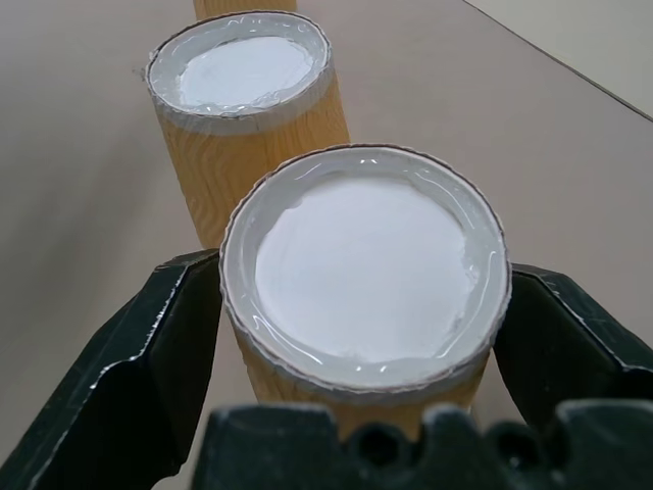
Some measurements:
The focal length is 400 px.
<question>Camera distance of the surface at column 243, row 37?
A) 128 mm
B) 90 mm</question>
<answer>A</answer>
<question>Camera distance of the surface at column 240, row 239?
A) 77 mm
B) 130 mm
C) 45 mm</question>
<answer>A</answer>
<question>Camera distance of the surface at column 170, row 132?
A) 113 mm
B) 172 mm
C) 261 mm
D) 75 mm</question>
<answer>A</answer>
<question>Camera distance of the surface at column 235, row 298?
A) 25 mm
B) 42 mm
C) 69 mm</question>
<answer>C</answer>
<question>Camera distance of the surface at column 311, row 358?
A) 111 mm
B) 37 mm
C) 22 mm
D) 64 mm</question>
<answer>D</answer>
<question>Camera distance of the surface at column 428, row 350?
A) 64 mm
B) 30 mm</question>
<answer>A</answer>
